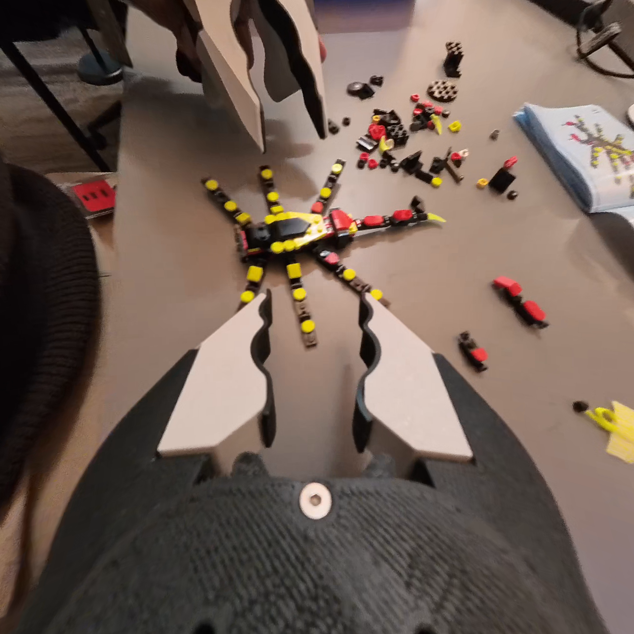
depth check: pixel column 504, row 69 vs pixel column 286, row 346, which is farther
pixel column 504, row 69
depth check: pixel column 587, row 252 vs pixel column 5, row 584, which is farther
pixel column 587, row 252
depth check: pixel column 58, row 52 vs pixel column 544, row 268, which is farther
pixel column 58, row 52
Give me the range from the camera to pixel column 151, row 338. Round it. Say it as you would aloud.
seventeen centimetres
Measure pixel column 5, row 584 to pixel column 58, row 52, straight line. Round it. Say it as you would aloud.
two hundred twenty-one centimetres
